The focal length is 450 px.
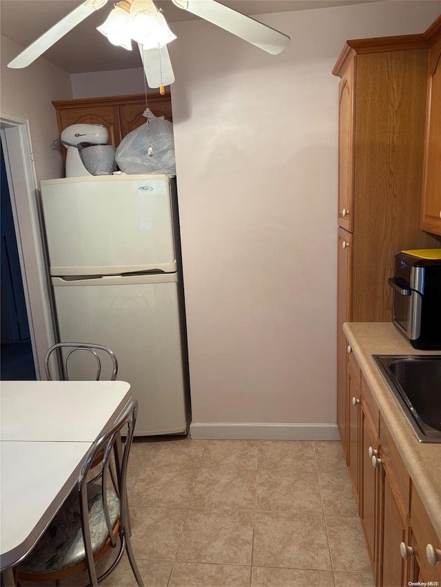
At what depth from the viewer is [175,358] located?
284 centimetres

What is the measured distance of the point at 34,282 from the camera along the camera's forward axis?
2863 millimetres

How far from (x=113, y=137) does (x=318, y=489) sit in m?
2.56

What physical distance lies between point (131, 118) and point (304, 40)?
1.24m

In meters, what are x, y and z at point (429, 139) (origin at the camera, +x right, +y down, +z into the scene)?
(0.89, -0.65, 1.90)

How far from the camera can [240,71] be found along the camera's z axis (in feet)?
8.21

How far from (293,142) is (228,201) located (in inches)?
19.3

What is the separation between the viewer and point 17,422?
5.46ft

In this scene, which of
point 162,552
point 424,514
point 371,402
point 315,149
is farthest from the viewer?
point 315,149

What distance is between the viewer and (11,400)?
1.85m

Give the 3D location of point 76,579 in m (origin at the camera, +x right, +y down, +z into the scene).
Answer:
(-0.62, 1.24, 1.94)

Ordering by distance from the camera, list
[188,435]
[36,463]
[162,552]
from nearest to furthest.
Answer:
[36,463] → [162,552] → [188,435]

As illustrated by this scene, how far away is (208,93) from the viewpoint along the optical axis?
8.34 feet

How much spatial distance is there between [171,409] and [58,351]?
839 mm

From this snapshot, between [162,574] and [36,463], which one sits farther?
[162,574]

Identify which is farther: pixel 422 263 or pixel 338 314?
pixel 338 314

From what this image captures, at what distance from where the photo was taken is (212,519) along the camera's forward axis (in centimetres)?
224

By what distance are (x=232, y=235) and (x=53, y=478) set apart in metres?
1.72

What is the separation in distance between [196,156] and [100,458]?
1.70 m

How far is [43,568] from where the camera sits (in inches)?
55.9

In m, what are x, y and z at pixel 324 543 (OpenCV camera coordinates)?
(0.48, 1.14, 2.04)

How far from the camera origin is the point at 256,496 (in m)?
2.39
